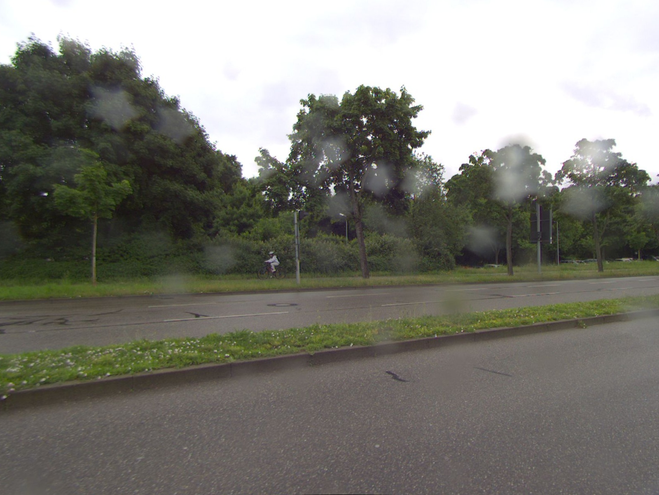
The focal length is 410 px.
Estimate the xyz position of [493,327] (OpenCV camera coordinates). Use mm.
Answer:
(2858, 1338, 6925)

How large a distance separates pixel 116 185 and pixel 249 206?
2104cm

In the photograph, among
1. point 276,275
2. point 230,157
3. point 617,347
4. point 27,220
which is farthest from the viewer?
point 230,157

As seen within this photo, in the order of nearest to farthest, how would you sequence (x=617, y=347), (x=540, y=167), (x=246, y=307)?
(x=617, y=347)
(x=246, y=307)
(x=540, y=167)

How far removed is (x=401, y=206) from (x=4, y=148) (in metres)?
19.6

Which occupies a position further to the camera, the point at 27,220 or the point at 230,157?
the point at 230,157

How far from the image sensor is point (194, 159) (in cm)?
2425

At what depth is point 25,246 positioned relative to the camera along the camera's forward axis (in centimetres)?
2165

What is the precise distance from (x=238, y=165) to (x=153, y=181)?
24.2 metres

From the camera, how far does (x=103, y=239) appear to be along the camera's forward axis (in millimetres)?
22004

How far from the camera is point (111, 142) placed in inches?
801

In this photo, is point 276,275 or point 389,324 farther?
point 276,275

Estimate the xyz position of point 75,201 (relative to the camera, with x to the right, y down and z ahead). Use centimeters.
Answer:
(-923, -159, 1521)

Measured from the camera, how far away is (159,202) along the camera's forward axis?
22845mm

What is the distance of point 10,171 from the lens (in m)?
20.0

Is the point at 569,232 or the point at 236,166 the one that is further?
the point at 569,232

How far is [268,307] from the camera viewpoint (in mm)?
11093

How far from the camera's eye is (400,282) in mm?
21241

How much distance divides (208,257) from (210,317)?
1562 centimetres

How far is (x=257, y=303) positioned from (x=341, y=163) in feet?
52.4

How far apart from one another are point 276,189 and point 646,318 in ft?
51.1

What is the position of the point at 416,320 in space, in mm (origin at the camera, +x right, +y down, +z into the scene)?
(1478, 1194, 6824)

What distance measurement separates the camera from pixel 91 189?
1594 cm
